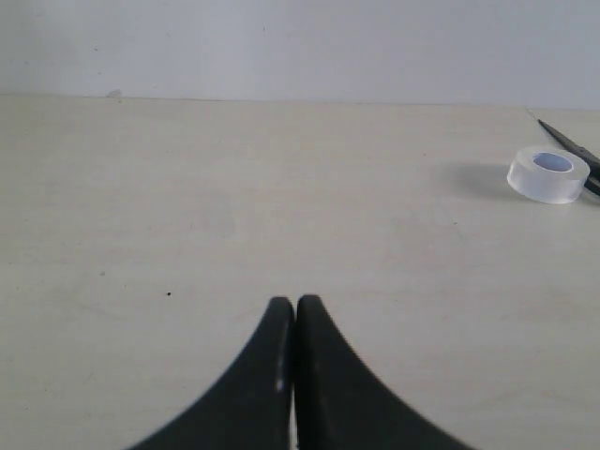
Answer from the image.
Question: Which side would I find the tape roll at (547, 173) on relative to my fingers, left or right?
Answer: The tape roll at (547, 173)? right.

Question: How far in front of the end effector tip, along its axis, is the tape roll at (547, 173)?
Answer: 0.351m.

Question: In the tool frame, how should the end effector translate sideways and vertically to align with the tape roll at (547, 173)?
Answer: It's 0.256m right and 0.062m down.

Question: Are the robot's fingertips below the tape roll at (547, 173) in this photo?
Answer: Yes.

